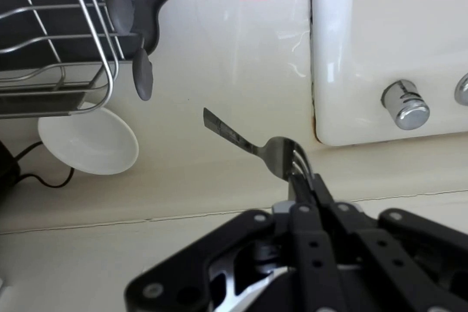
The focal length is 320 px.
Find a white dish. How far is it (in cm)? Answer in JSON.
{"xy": [90, 141], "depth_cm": 48.6}
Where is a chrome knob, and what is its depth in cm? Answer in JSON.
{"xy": [405, 103], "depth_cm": 38.6}
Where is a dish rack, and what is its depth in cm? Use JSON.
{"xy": [55, 64], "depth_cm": 36.4}
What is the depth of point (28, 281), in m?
0.454
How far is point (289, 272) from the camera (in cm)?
9.5
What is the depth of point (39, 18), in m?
0.329
